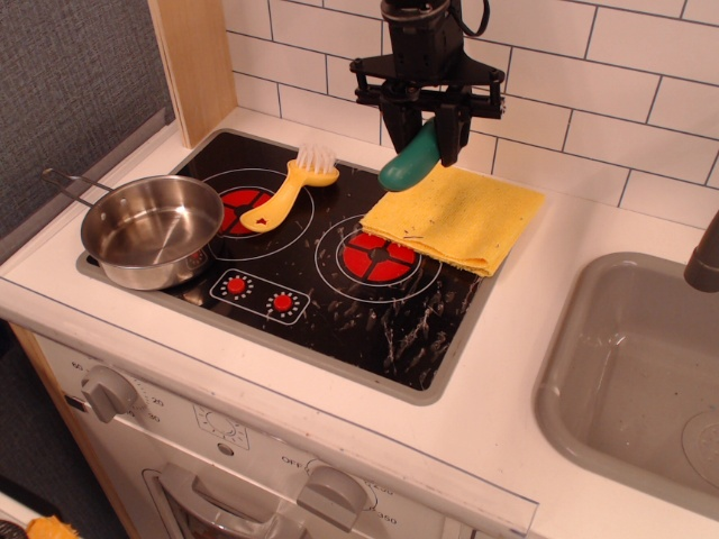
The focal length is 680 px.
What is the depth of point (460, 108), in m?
0.43
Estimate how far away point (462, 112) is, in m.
0.43
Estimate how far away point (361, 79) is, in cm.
45.5
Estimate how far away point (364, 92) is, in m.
0.46
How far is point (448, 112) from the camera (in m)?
0.43
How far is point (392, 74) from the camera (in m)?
0.43
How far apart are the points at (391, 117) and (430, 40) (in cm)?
6.5
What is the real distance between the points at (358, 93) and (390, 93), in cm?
2.7
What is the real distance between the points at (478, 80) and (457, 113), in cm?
2.5
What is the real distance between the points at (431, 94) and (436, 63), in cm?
3.3
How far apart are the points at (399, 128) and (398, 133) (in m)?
0.004
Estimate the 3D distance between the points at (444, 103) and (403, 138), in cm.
4.4
